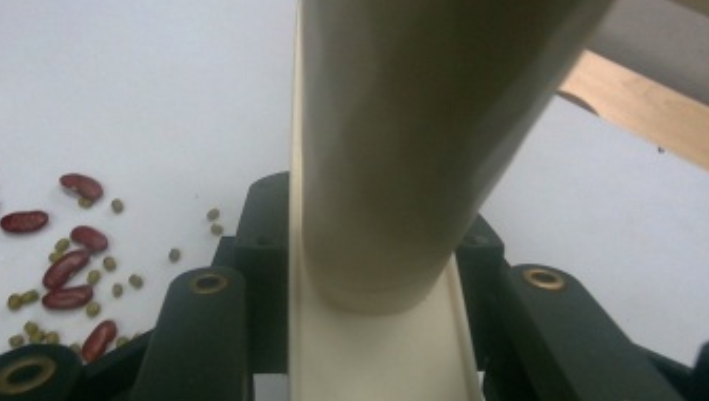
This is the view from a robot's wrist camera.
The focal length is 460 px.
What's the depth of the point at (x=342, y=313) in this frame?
The camera is 3 in from the point at (x=342, y=313).

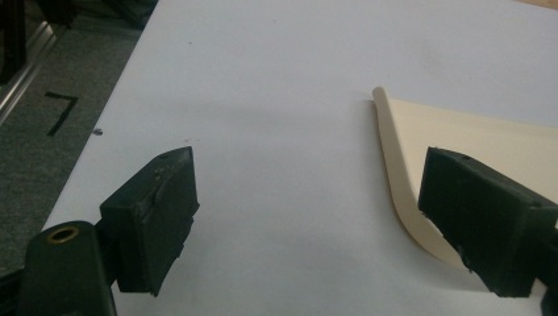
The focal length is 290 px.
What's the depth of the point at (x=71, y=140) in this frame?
The camera is 31 in from the point at (x=71, y=140).

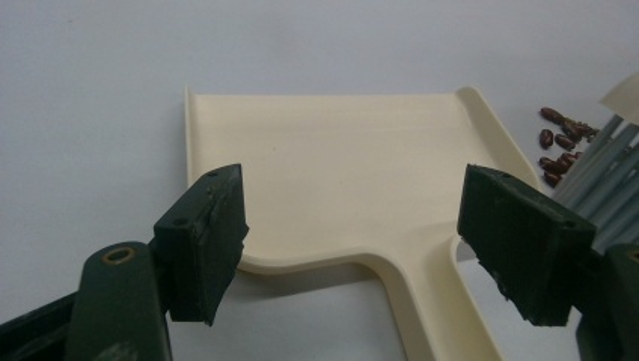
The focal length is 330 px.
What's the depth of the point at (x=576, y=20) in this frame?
The camera is 14 in from the point at (x=576, y=20).

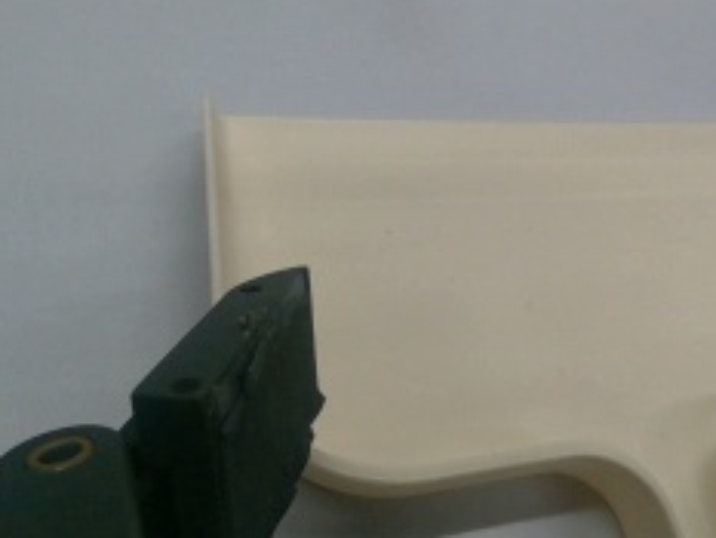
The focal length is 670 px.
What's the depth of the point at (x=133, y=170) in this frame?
The camera is 7 in from the point at (x=133, y=170).

